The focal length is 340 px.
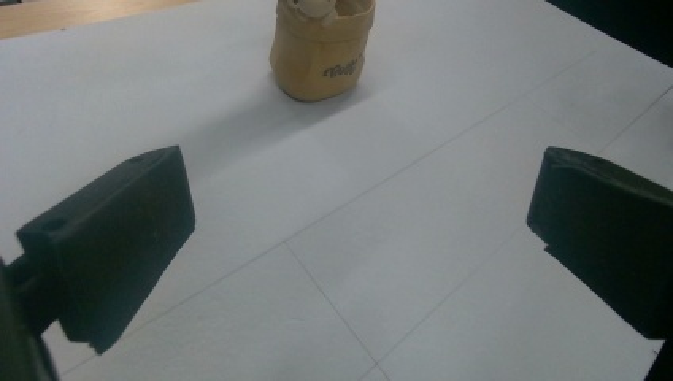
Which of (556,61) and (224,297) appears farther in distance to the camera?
(556,61)

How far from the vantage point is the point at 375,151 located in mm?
288

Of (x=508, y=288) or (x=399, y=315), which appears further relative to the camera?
(x=508, y=288)

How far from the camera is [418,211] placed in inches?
10.16

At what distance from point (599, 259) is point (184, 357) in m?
0.19

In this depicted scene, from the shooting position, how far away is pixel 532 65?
40.6cm

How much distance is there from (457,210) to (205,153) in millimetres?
198

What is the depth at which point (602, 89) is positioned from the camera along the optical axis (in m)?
0.40

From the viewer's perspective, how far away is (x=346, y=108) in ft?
1.03

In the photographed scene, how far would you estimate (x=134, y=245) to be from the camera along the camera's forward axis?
0.224 feet

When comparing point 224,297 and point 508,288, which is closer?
point 224,297

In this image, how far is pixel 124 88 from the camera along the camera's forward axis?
0.29m

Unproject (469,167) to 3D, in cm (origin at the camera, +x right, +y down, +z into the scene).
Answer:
(11.4, -1.9, 29.3)

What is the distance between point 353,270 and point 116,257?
0.567 ft

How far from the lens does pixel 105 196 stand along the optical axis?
0.06m

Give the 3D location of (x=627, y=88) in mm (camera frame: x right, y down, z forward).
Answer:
(350, -122, 408)

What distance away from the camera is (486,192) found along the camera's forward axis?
279mm

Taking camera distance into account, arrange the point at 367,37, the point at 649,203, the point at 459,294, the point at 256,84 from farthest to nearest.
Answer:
the point at 256,84
the point at 367,37
the point at 459,294
the point at 649,203

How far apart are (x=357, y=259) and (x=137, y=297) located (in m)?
0.17

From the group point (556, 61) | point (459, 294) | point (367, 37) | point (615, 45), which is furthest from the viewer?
point (615, 45)

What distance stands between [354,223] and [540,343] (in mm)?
139

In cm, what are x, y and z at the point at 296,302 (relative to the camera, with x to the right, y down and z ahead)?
(-2.3, 6.8, 20.6)

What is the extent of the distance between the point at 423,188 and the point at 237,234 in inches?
5.71
